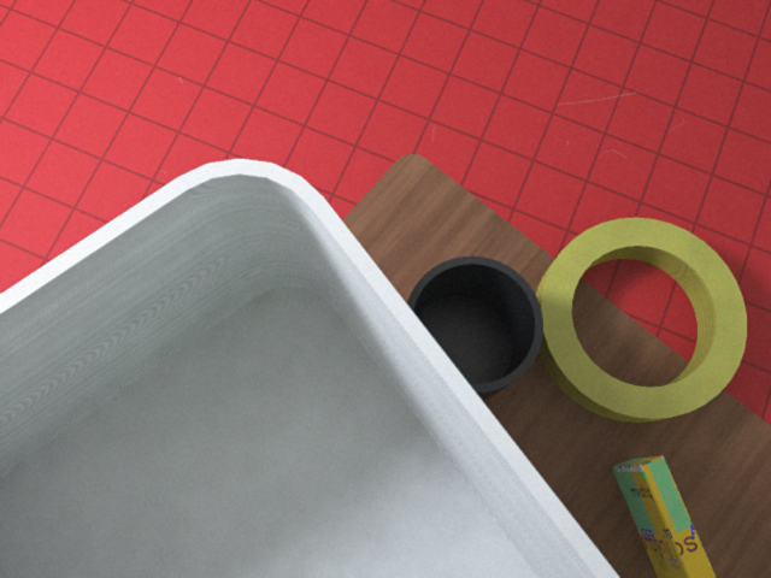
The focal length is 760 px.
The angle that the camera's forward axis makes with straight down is 15 deg.
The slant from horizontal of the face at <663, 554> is 90 deg.
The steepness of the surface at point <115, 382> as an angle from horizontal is 90 deg.
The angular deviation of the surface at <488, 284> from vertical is 0 deg.
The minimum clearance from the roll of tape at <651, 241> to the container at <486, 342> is 0.4 inches.
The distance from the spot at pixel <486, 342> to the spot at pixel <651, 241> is 4.1 inches.
